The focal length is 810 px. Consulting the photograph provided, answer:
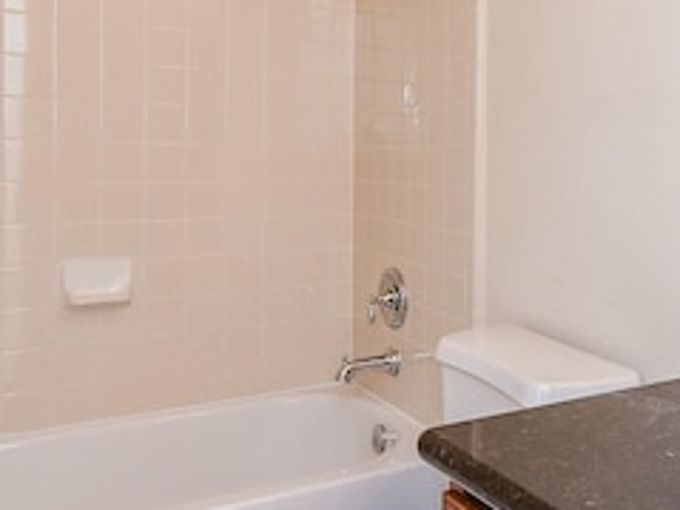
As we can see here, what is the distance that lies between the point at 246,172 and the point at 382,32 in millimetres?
605

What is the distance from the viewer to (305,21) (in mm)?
2634

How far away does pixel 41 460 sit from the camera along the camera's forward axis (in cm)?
247

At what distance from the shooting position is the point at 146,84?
2515mm

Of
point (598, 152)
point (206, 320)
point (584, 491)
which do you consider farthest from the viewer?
point (206, 320)

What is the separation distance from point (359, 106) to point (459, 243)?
2.60 ft

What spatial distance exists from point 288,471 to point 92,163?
3.53 ft

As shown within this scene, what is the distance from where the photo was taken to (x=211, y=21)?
254 cm

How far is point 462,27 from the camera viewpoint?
199 cm

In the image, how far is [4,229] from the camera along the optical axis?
8.01ft

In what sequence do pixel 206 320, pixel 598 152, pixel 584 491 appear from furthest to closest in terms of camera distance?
pixel 206 320 > pixel 598 152 > pixel 584 491

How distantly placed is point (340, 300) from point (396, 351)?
1.40ft

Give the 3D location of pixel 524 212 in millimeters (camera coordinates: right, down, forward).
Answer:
(419, -95, 1784)

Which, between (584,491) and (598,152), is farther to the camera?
(598,152)

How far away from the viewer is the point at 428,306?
2261 millimetres

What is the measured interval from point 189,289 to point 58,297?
1.10 ft

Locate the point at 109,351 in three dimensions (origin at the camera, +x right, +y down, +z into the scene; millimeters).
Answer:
(-611, 258, 2577)

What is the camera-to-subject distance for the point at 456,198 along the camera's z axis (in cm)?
207

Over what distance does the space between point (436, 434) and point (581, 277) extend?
0.71 meters

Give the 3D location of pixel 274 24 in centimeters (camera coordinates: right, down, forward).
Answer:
(-19, -73, 261)

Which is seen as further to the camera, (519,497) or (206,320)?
(206,320)

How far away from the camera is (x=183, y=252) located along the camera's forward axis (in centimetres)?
261

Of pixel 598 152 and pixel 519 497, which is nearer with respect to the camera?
pixel 519 497
